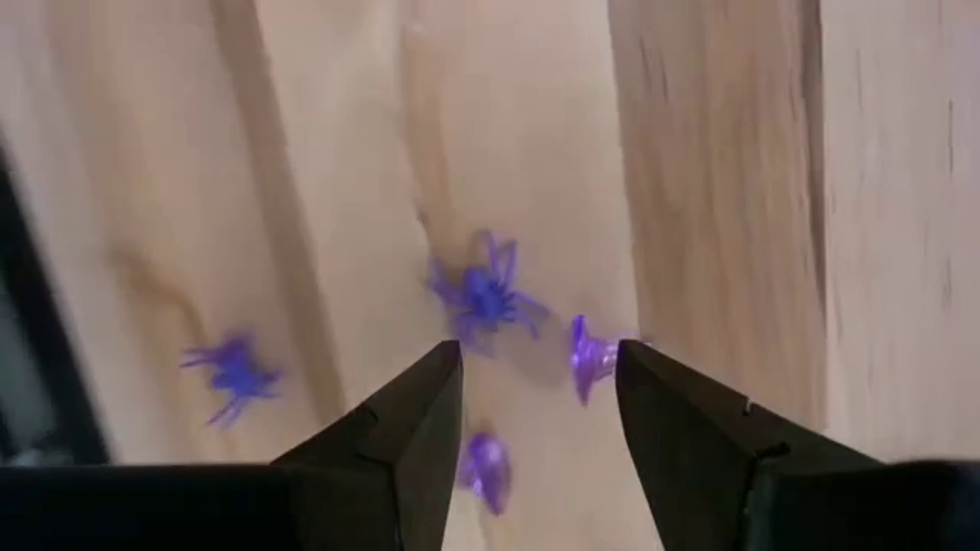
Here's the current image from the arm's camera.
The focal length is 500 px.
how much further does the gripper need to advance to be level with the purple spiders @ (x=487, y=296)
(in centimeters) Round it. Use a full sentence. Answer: The purple spiders @ (x=487, y=296) lies ahead of the gripper tips, along the gripper axis, by 3 centimeters.
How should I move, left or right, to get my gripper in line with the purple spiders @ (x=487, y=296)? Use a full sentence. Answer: To center on the purple spiders @ (x=487, y=296), the arm must translate left.
